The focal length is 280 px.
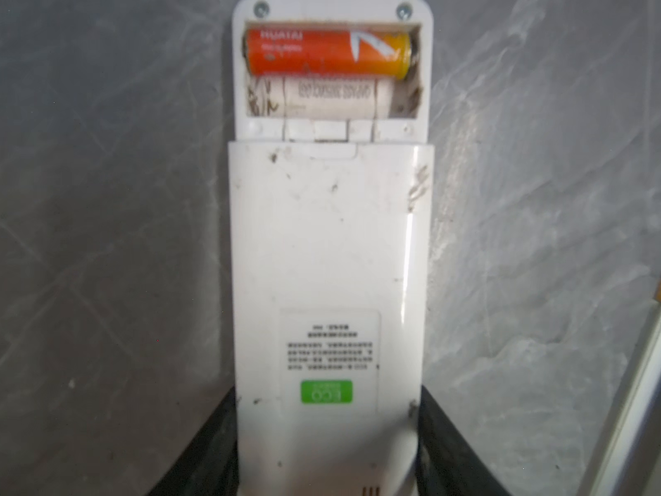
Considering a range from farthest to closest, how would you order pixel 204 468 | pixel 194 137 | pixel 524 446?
pixel 524 446 → pixel 194 137 → pixel 204 468

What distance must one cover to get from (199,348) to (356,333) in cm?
5.8

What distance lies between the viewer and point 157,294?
9.4 cm

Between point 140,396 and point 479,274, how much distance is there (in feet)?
0.419

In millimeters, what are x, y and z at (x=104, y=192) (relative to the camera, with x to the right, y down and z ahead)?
(-72, -16, 87)

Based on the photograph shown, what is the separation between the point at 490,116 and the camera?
0.089 m

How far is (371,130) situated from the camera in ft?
0.241

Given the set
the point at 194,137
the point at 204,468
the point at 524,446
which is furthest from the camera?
the point at 524,446

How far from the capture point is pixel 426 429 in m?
0.080

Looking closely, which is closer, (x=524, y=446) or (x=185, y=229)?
(x=185, y=229)

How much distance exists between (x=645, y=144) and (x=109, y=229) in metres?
0.179

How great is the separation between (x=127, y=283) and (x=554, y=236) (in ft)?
0.483

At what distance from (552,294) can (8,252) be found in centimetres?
18.6

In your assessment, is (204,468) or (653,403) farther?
(653,403)

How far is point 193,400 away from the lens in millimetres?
101

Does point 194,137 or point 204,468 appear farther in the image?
point 194,137

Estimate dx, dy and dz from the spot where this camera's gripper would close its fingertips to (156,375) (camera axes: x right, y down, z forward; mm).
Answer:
(-60, -7, 4)

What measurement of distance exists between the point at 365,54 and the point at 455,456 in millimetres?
98

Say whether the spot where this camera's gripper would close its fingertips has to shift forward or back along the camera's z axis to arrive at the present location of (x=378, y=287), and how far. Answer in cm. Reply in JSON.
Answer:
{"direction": "back", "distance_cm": 1.8}

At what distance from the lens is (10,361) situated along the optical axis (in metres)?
0.095

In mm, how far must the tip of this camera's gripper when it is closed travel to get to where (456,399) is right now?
51

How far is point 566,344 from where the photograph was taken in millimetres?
105

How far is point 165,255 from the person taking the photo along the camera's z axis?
0.301 feet

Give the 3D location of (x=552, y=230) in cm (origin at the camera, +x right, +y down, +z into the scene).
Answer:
(7.7, -0.6, 9.7)

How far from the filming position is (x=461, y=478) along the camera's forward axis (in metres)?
0.062

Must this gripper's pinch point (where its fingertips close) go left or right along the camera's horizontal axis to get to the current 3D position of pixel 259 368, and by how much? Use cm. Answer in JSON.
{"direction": "left", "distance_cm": 1.9}

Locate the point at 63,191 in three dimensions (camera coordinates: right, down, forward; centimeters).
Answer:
(-8.4, -1.7, 8.6)
